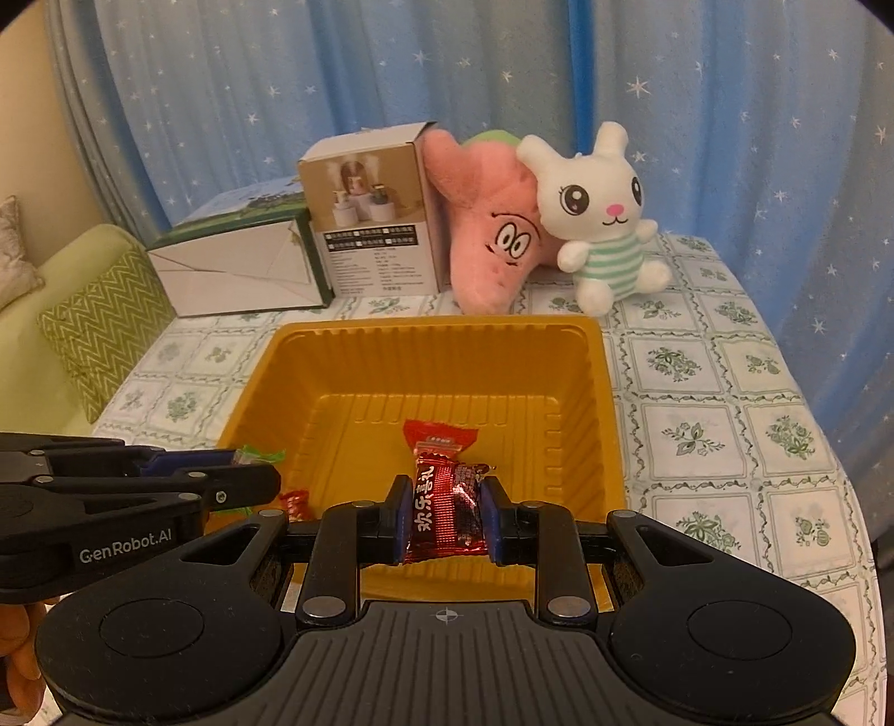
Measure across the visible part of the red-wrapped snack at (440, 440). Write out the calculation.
True span ~ 4.7 cm
Edges: (404, 436), (473, 444)
Apparent span = sqrt((473 - 404)**2 + (444 - 436)**2) = 69 px
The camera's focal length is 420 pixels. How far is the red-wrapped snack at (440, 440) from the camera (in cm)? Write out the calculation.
Depth = focal length * true span / apparent span = 420 * 4.7 / 69 = 28.6 cm
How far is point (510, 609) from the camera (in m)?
0.057
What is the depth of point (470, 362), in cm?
33.5
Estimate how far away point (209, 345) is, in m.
0.477
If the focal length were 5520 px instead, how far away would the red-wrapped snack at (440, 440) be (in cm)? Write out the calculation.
Depth = focal length * true span / apparent span = 5520 * 4.7 / 69 = 376.0 cm
